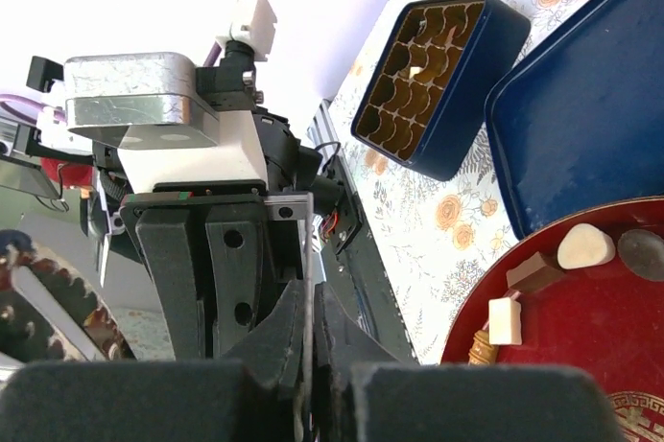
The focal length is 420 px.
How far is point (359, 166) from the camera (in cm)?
65.9
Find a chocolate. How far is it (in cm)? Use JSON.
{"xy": [538, 272], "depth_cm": 30.8}
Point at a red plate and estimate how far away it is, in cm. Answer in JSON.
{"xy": [617, 325], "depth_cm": 26.7}
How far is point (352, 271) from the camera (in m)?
0.593
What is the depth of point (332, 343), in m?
0.084
